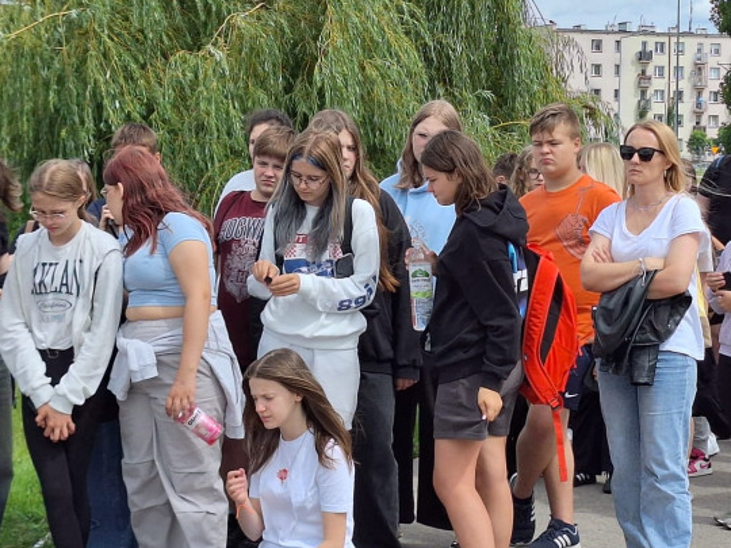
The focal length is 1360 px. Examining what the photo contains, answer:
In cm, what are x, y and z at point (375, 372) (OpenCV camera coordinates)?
(5, 42, 591)

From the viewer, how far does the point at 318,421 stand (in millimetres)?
5149

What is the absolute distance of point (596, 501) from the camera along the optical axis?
760 cm

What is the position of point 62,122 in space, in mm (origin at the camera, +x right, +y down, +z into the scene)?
(-2586, -1305, 11913)

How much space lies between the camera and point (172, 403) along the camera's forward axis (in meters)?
5.44

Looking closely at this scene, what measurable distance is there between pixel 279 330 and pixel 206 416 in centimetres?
45

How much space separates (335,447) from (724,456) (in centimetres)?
453

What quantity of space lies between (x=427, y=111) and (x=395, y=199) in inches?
19.7

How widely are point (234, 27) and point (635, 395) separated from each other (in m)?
7.27

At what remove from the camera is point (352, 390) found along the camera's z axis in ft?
18.6

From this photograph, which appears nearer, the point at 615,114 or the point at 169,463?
the point at 169,463

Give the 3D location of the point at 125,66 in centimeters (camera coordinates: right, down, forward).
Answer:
(-207, -179, 1192)

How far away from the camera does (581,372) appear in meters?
7.01

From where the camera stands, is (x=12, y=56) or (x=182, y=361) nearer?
(x=182, y=361)

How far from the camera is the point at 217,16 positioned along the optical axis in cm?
1248

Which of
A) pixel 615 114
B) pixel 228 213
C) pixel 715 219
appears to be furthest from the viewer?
pixel 615 114

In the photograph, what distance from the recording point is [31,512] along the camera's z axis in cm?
723

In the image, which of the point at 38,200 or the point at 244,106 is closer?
the point at 38,200

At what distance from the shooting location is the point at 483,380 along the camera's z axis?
5.30 metres

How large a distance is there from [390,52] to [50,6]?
3044 mm

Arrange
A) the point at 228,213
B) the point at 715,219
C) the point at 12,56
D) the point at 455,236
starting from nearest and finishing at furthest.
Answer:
the point at 455,236, the point at 228,213, the point at 715,219, the point at 12,56

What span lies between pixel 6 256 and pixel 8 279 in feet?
1.30

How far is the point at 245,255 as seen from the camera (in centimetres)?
626
